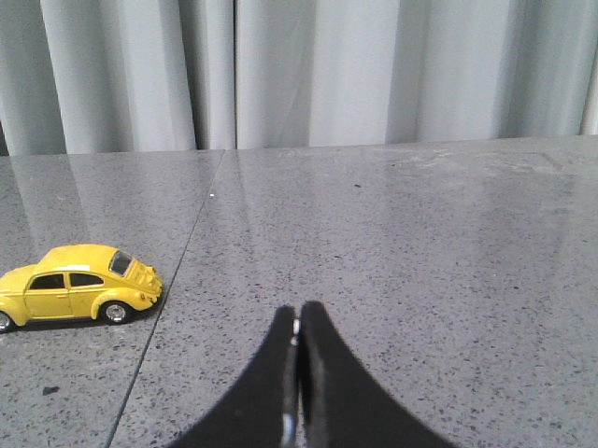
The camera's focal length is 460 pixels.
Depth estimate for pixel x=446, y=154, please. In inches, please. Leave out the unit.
24.8
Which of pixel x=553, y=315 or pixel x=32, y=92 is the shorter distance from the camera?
pixel x=553, y=315
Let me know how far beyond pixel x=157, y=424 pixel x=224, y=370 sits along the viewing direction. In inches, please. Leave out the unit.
1.3
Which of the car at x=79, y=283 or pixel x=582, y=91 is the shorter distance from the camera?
car at x=79, y=283
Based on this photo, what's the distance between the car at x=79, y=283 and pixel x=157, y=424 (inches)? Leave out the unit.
4.2
